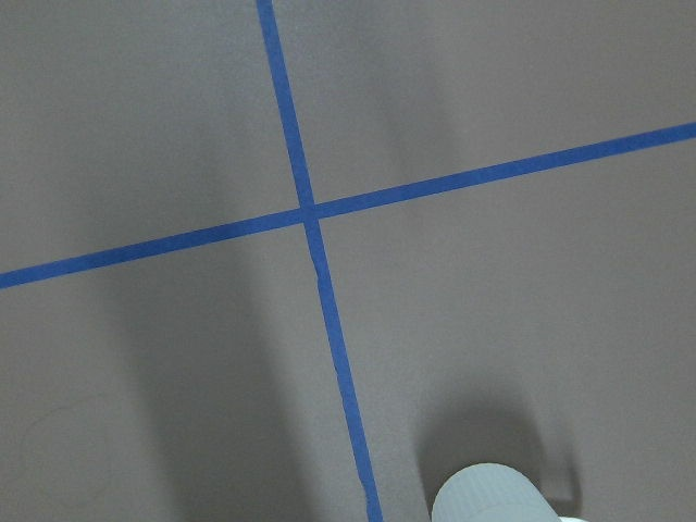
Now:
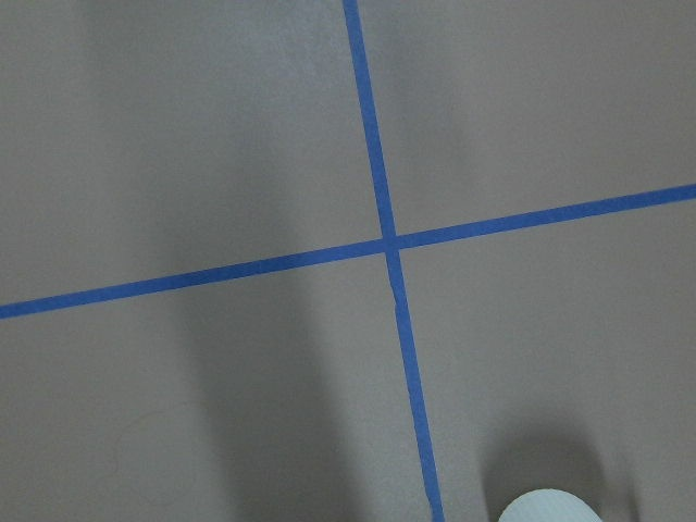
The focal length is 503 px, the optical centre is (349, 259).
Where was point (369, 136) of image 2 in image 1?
[280, 97]
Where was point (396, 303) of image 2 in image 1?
[318, 277]
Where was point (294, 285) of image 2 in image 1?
[207, 262]
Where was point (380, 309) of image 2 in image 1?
[301, 284]
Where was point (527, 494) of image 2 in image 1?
[464, 469]
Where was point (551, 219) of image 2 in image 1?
[478, 180]
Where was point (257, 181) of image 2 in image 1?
[160, 150]
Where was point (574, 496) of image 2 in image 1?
[512, 469]
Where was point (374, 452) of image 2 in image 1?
[302, 436]
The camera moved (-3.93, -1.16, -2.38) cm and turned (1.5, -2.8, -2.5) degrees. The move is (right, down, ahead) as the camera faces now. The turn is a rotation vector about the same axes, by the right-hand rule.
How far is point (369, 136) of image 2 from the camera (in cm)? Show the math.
Same point in image 1: (280, 97)
Lens distortion: small
Corrected for the turn = (280, 97) rotated by (-1.5, 2.8, 2.5) degrees = (312, 110)
Shift in x = 312 - 369 = -57 px
Pixels from centre = 312 - 349 = -37 px
Depth = (focal length × move right - pixels from centre × move ahead) / shift = (503 × (-3.93) - (-37) × (-2.38)) / (-57) = (-1976.79 - 88.06) / (-57) = -2064.85 / (-57) = 36.2 cm
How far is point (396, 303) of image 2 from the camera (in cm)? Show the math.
Same point in image 1: (318, 277)
Lens distortion: small
Corrected for the turn = (318, 277) rotated by (-1.5, 2.8, 2.5) degrees = (342, 289)
Shift in x = 342 - 396 = -54 px
Pixels from centre = 342 - 349 = -7 px
Depth = (focal length × move right - pixels from centre × move ahead) / shift = (503 × (-3.93) - (-7) × (-2.38)) / (-54) = (-1976.79 - 16.66) / (-54) = -1993.45 / (-54) = 36.9 cm
